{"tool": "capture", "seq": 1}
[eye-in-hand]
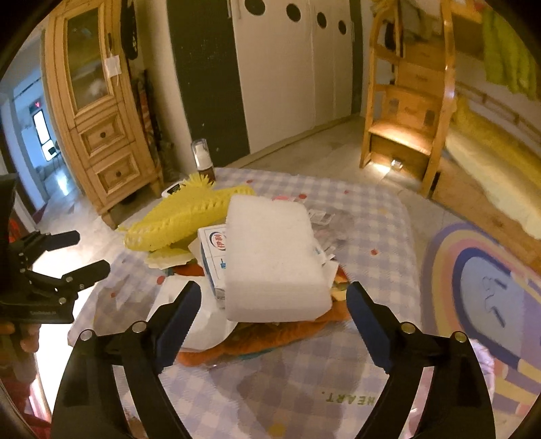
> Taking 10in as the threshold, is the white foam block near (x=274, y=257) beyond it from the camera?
nope
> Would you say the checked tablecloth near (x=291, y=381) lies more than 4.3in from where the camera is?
yep
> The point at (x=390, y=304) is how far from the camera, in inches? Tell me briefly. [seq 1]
The point at (x=390, y=304) is at a depth of 7.9in.
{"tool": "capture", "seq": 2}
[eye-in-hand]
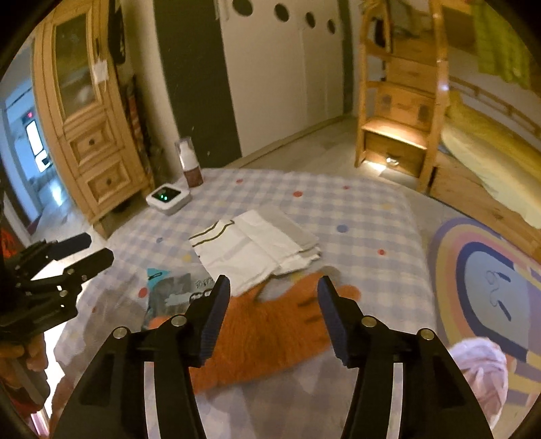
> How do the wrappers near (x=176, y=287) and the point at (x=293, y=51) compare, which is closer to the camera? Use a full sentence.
From the camera's viewpoint, the closer of the wrappers near (x=176, y=287) and the point at (x=293, y=51) is the wrappers near (x=176, y=287).
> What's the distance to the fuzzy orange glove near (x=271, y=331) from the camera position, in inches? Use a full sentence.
Looking through the camera, the fuzzy orange glove near (x=271, y=331) is about 6.0in away.
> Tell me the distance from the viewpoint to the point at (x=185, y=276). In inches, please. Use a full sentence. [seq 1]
In camera coordinates, the point at (x=185, y=276) has a depth of 7.9in.
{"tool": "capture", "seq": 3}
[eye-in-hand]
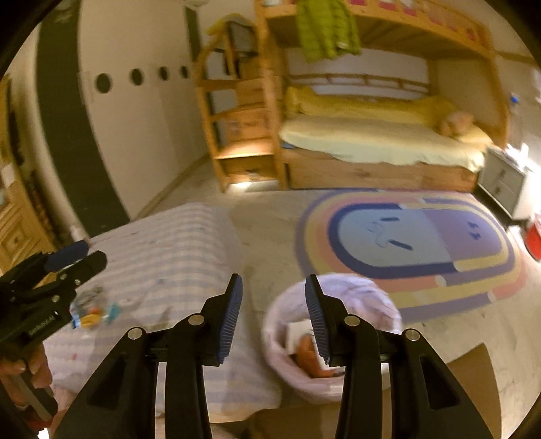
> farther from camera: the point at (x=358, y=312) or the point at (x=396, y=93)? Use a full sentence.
Between the point at (x=358, y=312) and the point at (x=396, y=93), the greater distance from the camera belongs to the point at (x=396, y=93).
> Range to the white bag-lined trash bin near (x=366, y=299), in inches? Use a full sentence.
The distance from the camera to the white bag-lined trash bin near (x=366, y=299) is 16.6in.
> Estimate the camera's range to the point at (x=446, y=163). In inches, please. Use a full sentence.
The estimated depth of the point at (x=446, y=163) from the camera is 38.8in.
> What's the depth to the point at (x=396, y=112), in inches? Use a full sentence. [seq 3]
The photo places the point at (x=396, y=112) at a depth of 65.0in.
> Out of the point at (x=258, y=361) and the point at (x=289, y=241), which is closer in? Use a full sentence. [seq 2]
Between the point at (x=258, y=361) and the point at (x=289, y=241), the one more in the foreground is the point at (x=258, y=361).
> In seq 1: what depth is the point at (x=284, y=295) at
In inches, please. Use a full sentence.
The camera sees the point at (x=284, y=295) at a depth of 5.0in.
